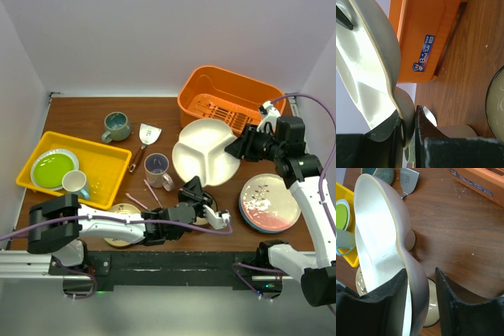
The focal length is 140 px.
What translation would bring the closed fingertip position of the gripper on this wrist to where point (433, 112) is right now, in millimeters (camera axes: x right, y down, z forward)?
(60, 80, 362)

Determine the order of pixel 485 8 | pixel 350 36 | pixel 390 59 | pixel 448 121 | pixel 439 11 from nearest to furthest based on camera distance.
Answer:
pixel 390 59
pixel 350 36
pixel 485 8
pixel 439 11
pixel 448 121

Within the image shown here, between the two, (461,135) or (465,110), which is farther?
(465,110)

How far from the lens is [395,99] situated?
0.10 metres

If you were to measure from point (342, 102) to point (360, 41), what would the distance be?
1.880 feet

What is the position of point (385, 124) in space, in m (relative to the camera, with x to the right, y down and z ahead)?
(-0.023, 0.027, 0.089)

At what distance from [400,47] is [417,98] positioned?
35.8 centimetres

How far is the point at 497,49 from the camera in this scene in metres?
0.26

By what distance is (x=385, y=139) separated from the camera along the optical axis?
0.06 m

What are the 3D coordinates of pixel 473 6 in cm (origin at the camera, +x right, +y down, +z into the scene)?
(13.0, -18.6, 32.9)

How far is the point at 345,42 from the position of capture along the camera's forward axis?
17.9 cm

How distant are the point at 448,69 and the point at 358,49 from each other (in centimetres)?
30.0

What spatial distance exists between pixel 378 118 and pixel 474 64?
0.790 feet

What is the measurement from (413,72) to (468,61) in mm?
171

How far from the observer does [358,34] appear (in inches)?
6.51

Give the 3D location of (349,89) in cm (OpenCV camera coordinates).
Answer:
(-13.4, 1.0, 25.3)

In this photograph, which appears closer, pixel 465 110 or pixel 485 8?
pixel 485 8

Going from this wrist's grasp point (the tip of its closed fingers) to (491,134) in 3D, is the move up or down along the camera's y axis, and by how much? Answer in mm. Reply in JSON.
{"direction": "down", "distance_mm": 73}

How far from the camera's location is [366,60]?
7.00 inches

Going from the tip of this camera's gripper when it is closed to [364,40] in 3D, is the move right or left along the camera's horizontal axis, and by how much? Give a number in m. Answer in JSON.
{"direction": "left", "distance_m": 0.057}

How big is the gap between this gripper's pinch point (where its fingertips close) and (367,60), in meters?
0.09

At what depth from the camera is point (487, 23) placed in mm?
289

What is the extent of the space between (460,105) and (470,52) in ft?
0.45

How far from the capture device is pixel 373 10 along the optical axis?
96mm

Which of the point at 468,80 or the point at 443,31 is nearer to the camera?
the point at 468,80

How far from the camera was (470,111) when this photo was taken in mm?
323

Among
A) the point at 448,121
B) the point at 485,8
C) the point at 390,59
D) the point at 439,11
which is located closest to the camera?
the point at 390,59
